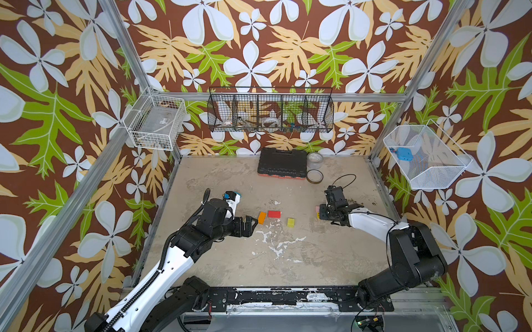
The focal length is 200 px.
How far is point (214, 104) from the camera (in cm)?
95.8
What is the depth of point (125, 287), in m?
0.790
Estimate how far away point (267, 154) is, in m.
1.177
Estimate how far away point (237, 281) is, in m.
0.806
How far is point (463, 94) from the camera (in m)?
0.682
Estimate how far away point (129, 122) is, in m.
0.780
